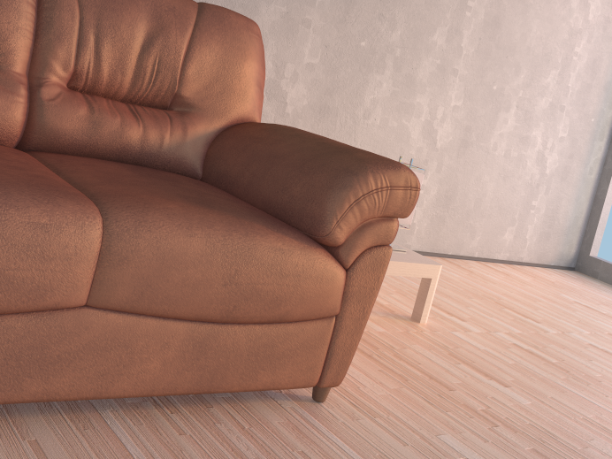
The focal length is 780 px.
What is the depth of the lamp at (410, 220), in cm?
317.9
